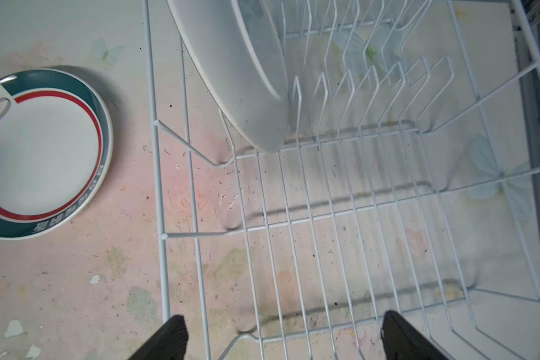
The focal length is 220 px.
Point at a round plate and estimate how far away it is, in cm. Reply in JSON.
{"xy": [34, 151], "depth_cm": 30.3}
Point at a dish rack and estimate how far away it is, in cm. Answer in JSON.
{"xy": [336, 136], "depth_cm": 30.1}
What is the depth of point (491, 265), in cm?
27.2
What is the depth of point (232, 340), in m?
0.26
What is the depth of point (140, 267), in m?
0.28
